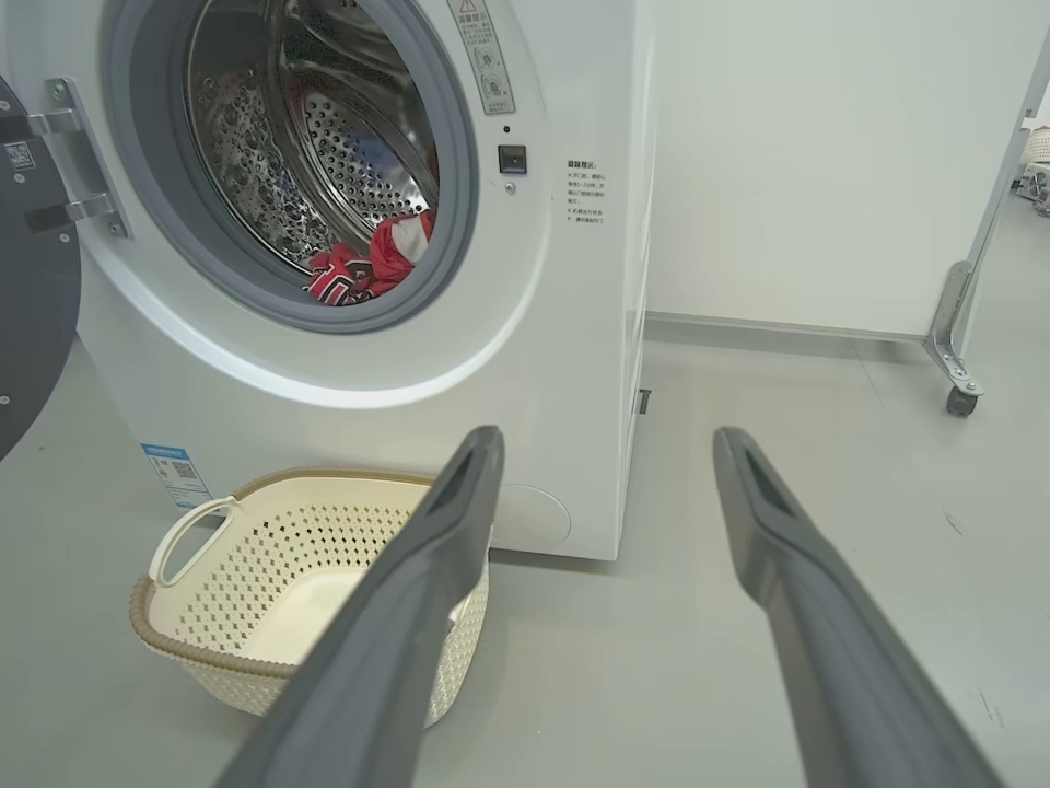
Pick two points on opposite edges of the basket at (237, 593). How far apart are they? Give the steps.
True size ≈ 21.8 cm
Edge pixels: (184, 667), (329, 468)
Apparent size = sqrt((329 - 184)^2 + (667 - 468)^2) = 246 px
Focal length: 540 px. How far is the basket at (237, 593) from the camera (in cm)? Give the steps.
Distance = focal length * true size / apparent size = 540 * 21.8 / 246 = 47.9 cm
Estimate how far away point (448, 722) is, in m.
0.477
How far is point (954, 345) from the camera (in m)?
0.998
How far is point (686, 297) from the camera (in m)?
1.047
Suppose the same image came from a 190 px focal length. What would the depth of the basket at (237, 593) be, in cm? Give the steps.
Distance = focal length * true size / apparent size = 190 * 21.8 / 246 = 16.8 cm
